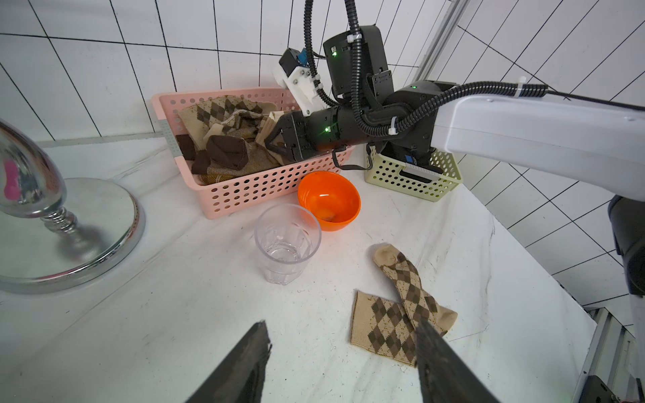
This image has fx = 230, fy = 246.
With respect to the gripper tips, the lateral displacement of the green basket at (384, 175) is 0.11 metres to the right.
The lateral offset of the orange bowl at (328, 195) from the gripper fingertips is 0.01 metres to the left.
The pink basket at (227, 196) sits 0.29 metres from the gripper's fingertips.
